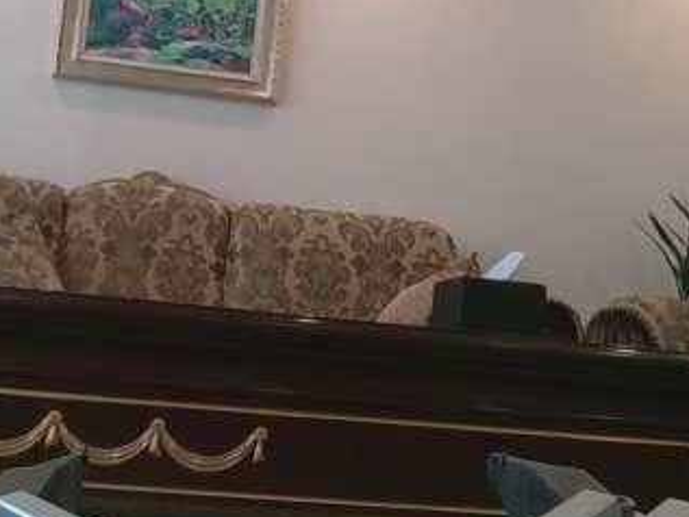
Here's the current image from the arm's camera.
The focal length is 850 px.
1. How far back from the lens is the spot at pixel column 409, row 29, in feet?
Approximately 10.6 feet.
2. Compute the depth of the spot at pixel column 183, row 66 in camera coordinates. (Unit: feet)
That's 9.9 feet.
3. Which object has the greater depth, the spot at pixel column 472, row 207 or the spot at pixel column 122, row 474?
The farther one is the spot at pixel column 472, row 207.
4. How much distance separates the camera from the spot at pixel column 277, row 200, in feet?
It's about 10.0 feet away.
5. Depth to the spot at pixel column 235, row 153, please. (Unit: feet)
I'd estimate 10.0 feet.
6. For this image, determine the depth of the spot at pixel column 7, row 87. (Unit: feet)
I'd estimate 9.4 feet.
